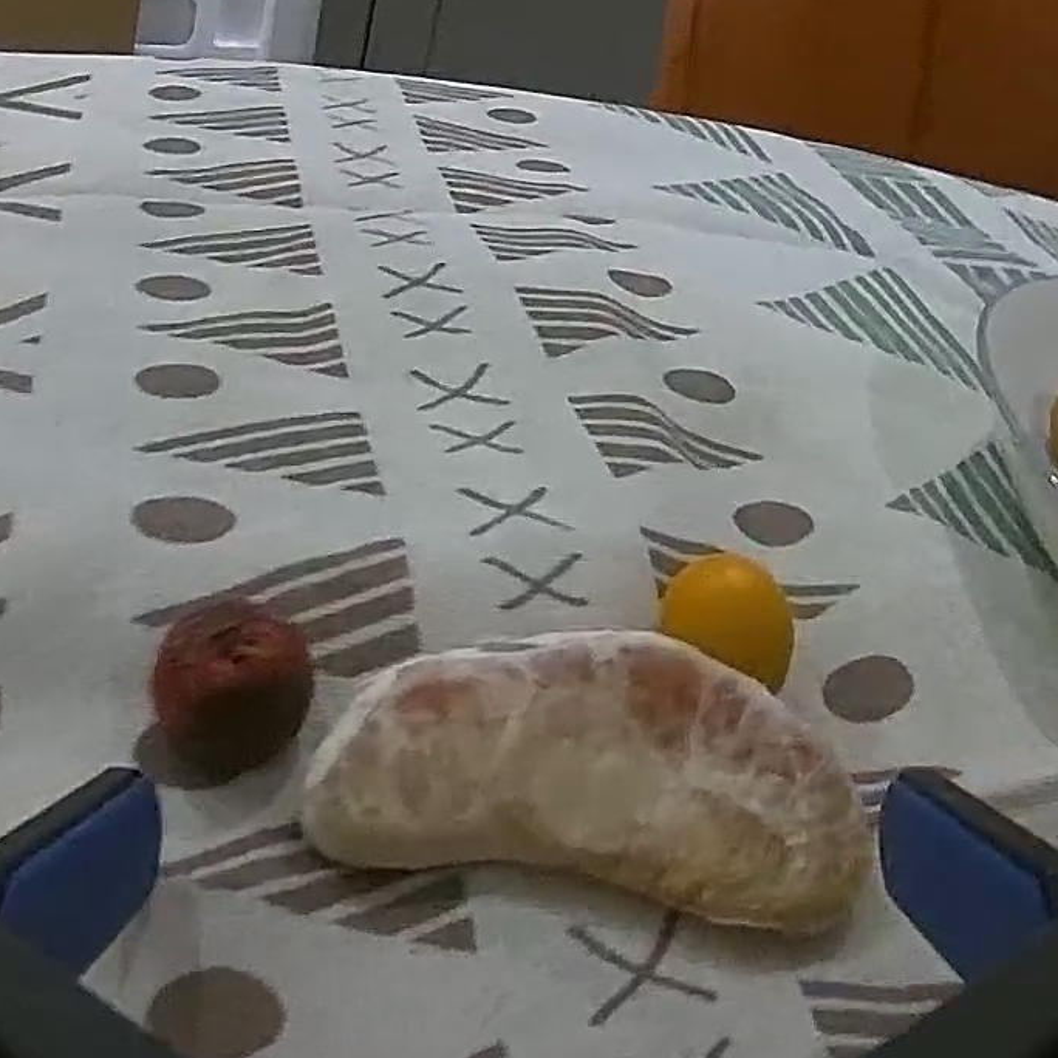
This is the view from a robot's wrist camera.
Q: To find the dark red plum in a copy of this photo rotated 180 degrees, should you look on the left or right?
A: right
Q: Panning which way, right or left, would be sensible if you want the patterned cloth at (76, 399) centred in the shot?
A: left
